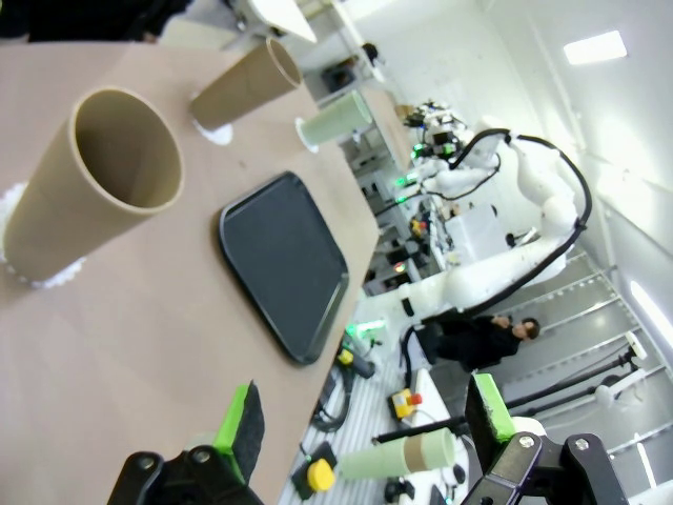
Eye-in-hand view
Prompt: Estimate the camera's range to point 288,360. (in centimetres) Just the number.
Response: 53.2

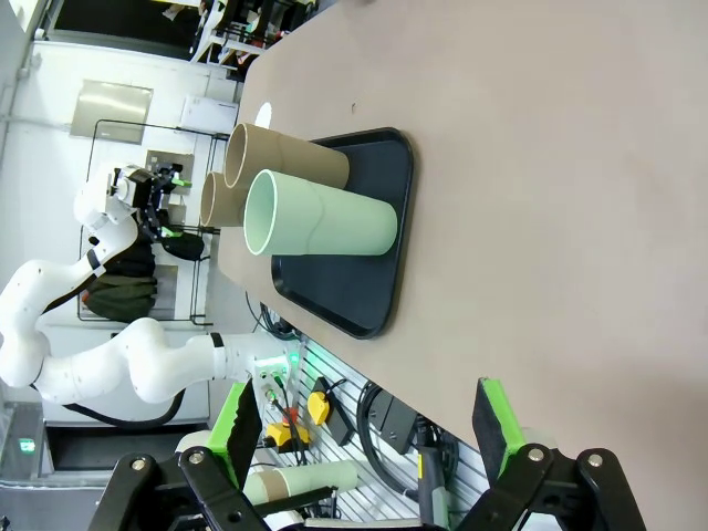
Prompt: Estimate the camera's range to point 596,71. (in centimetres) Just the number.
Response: 26.0

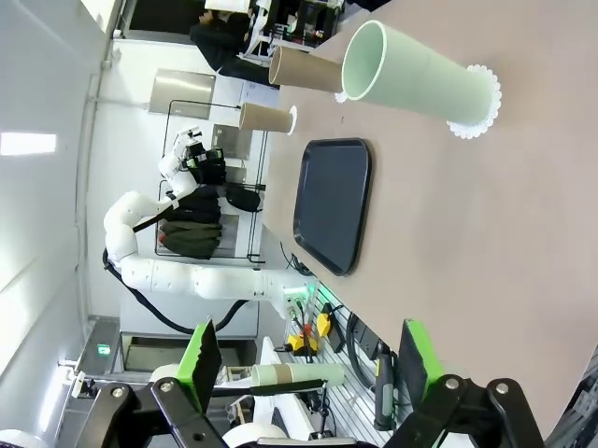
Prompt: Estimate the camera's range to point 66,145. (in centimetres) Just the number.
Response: 304.7

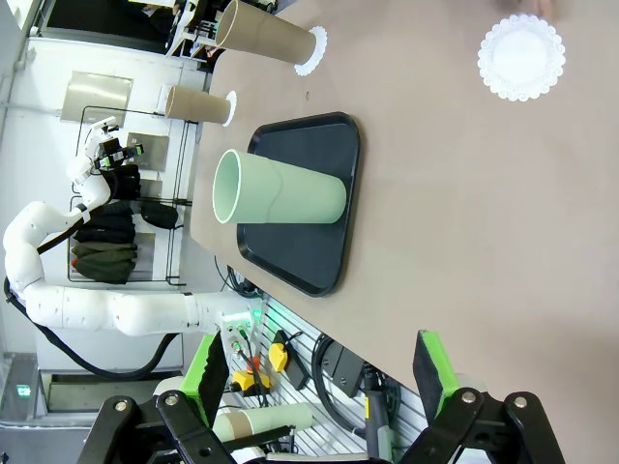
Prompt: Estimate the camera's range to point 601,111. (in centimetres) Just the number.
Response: 20.1

